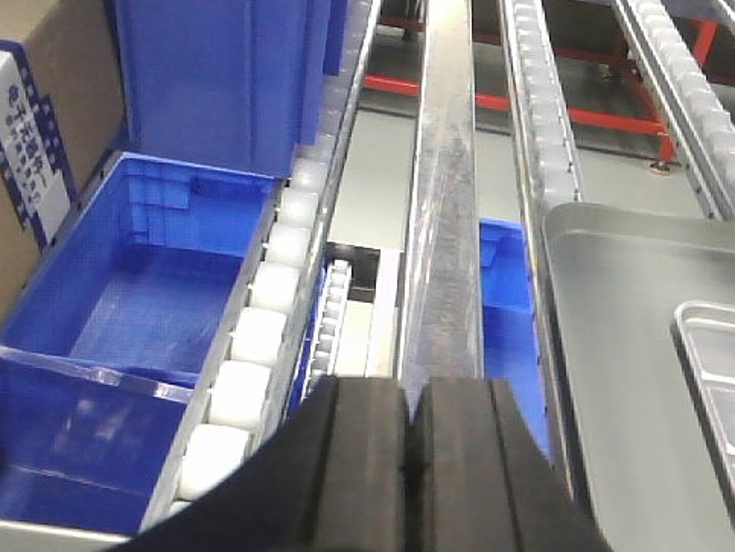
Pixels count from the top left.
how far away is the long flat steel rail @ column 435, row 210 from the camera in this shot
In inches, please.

18.6 in

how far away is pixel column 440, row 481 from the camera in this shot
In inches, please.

3.5 in

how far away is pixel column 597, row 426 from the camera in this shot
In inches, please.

13.2 in

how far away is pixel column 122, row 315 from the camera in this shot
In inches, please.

48.2 in

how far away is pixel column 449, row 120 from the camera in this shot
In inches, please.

22.5 in

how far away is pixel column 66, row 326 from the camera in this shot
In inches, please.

45.3 in

